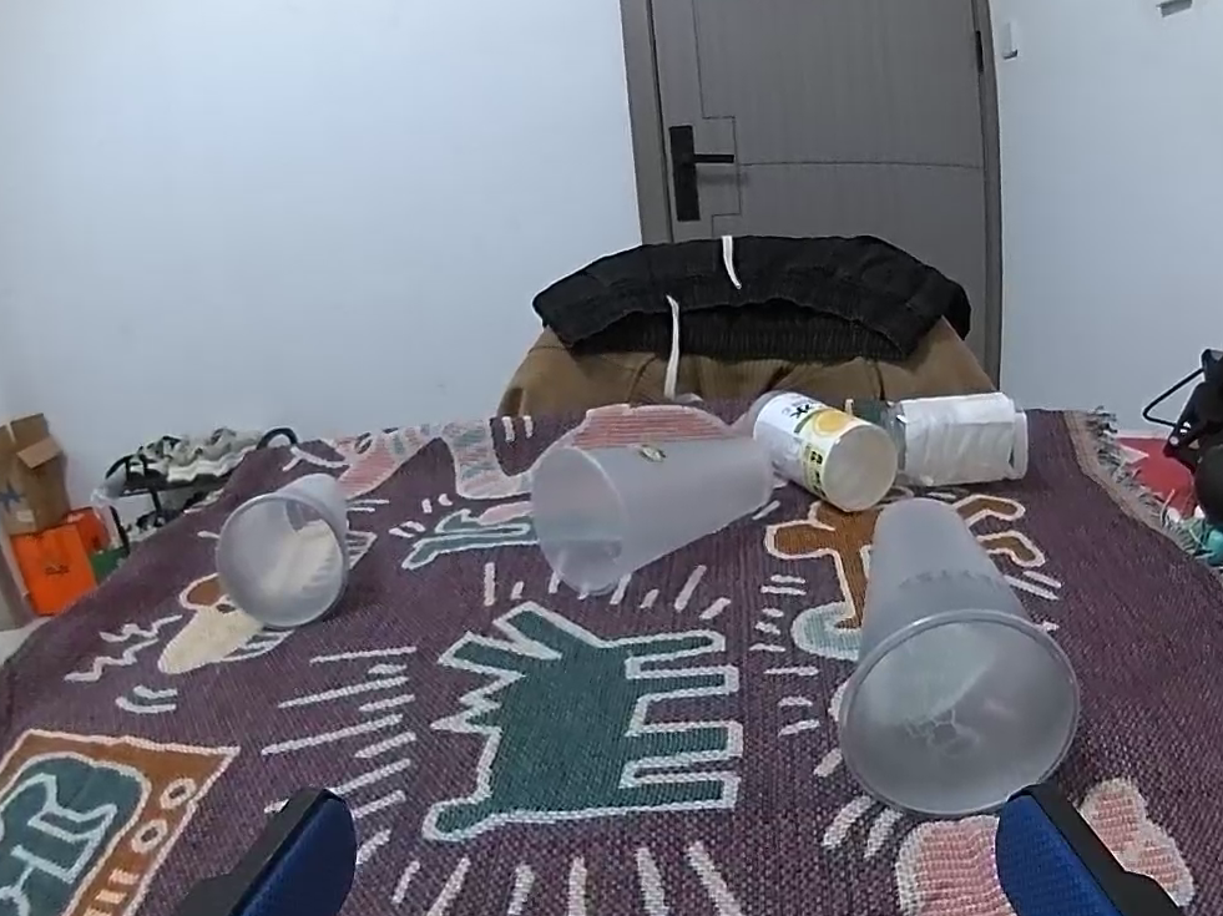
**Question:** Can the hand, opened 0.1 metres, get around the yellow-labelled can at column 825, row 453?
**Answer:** Yes.

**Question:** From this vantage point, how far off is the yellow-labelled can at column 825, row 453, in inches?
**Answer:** Roughly 19.2 inches.

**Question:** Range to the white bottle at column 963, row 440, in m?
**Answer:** Roughly 0.509 metres.

